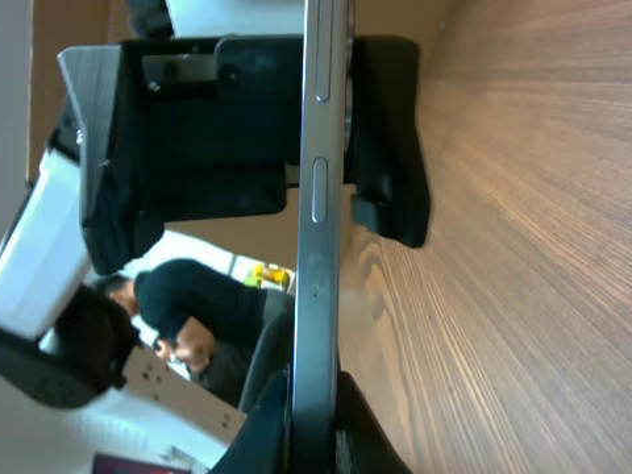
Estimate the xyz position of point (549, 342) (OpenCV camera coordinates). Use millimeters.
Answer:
(180, 81, 327)

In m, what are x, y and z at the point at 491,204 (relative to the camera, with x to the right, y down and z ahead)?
(0.190, -0.035, 0.460)

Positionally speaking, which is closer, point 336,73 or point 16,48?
point 336,73

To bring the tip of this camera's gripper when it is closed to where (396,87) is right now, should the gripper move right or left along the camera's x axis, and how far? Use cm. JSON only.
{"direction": "right", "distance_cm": 2.5}

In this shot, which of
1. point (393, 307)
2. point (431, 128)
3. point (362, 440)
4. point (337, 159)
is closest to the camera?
point (362, 440)

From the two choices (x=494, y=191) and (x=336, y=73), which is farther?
(x=494, y=191)

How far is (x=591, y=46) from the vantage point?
1.242 ft

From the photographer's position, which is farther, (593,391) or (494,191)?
(494,191)

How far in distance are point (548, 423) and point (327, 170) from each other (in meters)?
0.310

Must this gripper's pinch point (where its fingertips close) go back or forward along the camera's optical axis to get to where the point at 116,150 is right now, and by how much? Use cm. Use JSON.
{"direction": "forward", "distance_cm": 1.8}

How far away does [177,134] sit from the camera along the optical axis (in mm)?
162

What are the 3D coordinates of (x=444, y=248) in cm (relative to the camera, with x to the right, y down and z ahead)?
(16.1, 1.4, 53.7)

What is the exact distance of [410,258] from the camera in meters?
0.629

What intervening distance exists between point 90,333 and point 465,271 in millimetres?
383

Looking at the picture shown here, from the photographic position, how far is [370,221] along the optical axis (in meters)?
0.145

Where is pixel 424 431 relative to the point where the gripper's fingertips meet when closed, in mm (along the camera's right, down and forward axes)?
(117, 174, 363)

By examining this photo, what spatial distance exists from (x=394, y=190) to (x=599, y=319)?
0.823 feet

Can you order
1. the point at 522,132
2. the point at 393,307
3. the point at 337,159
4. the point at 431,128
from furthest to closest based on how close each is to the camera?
the point at 431,128, the point at 393,307, the point at 522,132, the point at 337,159

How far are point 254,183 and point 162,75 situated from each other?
0.168 ft

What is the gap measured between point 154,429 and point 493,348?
33.6 cm

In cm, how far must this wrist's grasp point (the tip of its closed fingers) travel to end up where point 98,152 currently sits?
7.8

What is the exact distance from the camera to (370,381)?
0.641 metres

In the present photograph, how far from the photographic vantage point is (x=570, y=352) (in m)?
0.304

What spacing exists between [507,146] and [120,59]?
0.433 m

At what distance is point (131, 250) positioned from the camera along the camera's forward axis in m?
0.123

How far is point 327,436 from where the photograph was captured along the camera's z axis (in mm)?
77

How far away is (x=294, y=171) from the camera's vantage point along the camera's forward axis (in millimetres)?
180
